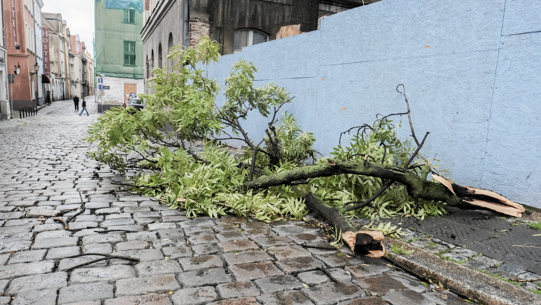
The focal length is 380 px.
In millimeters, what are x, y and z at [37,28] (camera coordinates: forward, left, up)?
(39500, 24159, 12815)

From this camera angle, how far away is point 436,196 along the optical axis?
437 centimetres

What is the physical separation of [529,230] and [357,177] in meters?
1.86

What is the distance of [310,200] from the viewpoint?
4680 millimetres

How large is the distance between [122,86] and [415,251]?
121 ft

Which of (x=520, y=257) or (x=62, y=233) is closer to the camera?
(x=520, y=257)

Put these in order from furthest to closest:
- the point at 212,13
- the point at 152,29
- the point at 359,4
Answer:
the point at 152,29, the point at 359,4, the point at 212,13

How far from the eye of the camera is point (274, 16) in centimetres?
1564

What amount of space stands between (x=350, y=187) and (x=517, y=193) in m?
1.88

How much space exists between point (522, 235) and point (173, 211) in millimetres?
3869

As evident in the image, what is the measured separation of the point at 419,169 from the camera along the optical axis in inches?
204

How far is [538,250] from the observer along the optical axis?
333 centimetres

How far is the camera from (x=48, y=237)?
12.3 feet

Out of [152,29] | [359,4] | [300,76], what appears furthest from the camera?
[152,29]

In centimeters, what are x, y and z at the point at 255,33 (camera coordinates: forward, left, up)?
(1572, 60, 490)

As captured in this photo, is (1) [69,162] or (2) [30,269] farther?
(1) [69,162]

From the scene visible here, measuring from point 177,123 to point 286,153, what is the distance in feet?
6.07

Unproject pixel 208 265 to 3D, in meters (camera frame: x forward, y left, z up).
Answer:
(3.25, 0.52, -0.96)

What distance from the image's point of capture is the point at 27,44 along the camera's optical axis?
32.7 metres

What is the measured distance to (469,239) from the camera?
3.68 metres

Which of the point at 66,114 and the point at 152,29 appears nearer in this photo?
the point at 152,29

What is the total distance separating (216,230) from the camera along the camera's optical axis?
13.7ft

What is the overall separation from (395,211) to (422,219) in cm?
34
